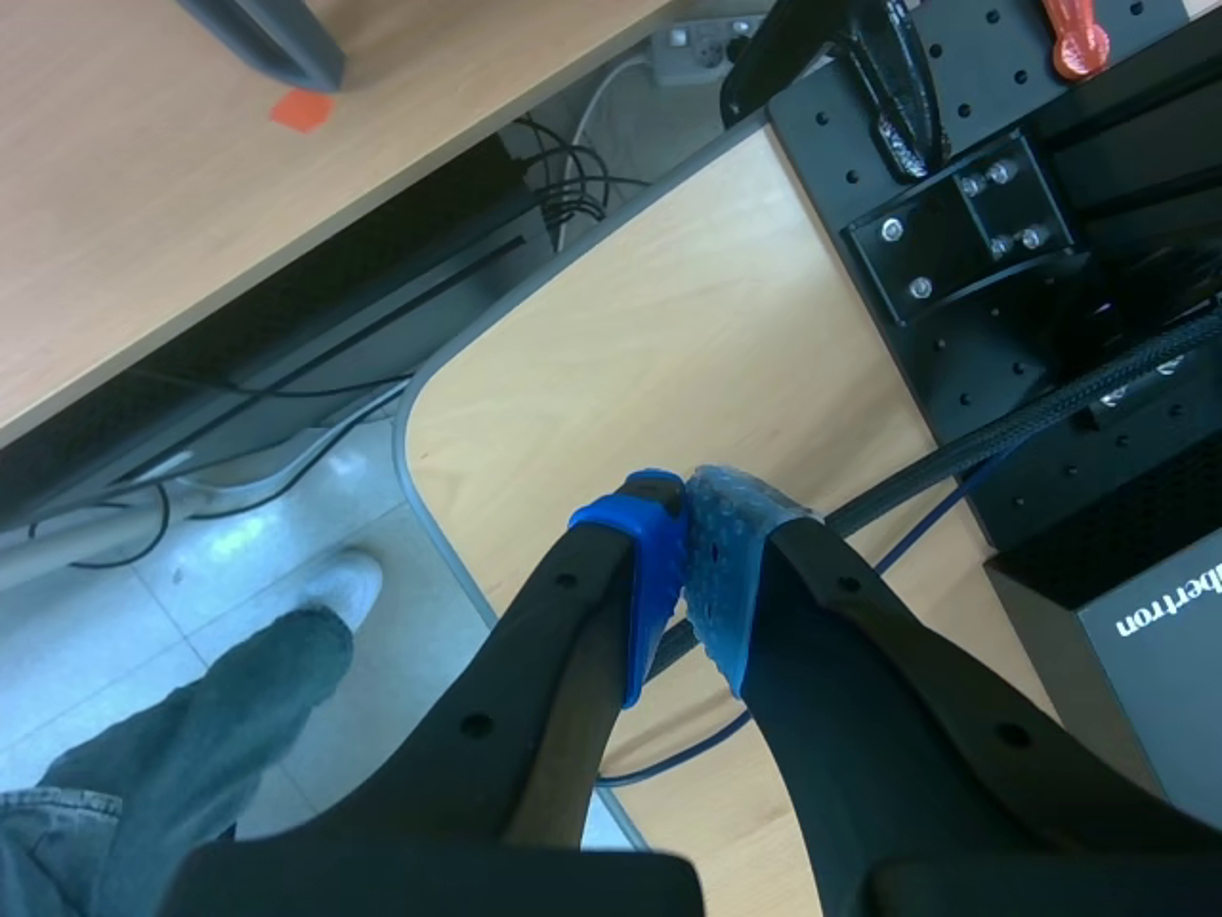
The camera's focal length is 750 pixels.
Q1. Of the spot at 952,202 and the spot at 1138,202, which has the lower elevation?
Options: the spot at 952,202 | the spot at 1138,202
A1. the spot at 952,202

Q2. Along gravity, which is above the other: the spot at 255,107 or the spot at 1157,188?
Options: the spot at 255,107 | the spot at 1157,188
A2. the spot at 1157,188

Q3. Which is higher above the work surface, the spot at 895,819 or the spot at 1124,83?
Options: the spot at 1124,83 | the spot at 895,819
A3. the spot at 895,819

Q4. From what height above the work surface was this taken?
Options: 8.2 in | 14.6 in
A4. 14.6 in

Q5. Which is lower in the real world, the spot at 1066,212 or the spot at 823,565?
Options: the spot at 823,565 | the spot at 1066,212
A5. the spot at 1066,212

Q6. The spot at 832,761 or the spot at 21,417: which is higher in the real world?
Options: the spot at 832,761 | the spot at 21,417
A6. the spot at 832,761

